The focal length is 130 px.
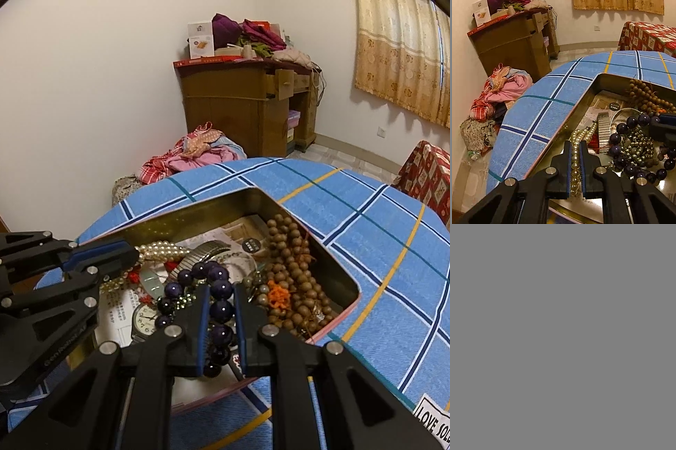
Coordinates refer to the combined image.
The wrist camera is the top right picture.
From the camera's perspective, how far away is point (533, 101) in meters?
0.240

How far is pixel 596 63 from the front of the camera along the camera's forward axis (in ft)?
0.998

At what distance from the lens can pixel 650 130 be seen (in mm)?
109

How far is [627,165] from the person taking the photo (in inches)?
4.83

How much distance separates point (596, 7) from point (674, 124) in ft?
6.859

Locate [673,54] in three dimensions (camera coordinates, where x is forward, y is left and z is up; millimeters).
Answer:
(423, -517, 278)

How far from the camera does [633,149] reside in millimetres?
130

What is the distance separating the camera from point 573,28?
1810mm

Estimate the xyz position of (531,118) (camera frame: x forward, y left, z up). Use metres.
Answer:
(0.209, 0.053, -0.011)

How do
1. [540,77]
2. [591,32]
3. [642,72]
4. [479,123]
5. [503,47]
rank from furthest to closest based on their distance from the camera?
[591,32]
[540,77]
[503,47]
[479,123]
[642,72]

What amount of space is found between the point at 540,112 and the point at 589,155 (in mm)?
137

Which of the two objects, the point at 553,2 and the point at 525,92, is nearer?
the point at 525,92

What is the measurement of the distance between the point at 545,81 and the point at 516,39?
88.7cm

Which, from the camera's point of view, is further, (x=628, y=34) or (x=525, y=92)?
(x=628, y=34)

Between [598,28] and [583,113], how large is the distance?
2.119 metres

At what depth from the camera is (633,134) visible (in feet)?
0.468

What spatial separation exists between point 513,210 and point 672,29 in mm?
1506

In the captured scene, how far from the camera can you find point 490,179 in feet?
0.477

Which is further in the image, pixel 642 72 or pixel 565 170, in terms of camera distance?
pixel 642 72

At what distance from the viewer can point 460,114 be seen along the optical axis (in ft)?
2.684

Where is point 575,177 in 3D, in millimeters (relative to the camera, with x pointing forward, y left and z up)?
(104, -9, -56)

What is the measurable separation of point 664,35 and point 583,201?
0.948 metres

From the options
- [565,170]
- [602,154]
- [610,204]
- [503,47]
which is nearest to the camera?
[610,204]
